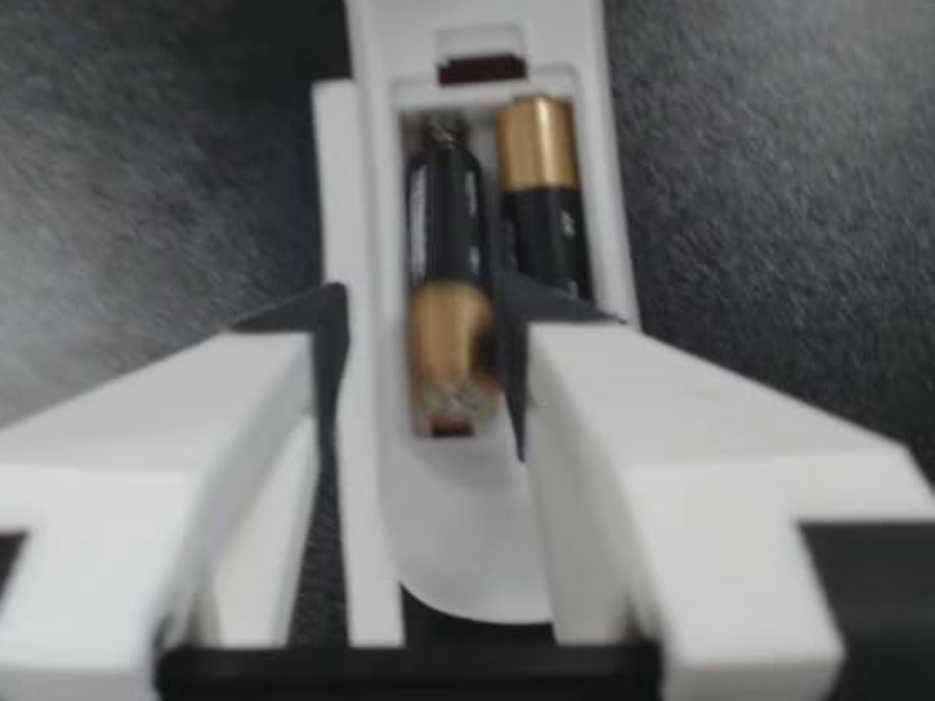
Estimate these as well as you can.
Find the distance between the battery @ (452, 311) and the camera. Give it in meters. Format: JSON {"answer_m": 0.168}
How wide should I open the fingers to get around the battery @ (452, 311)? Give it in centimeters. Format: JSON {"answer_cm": 1.3}
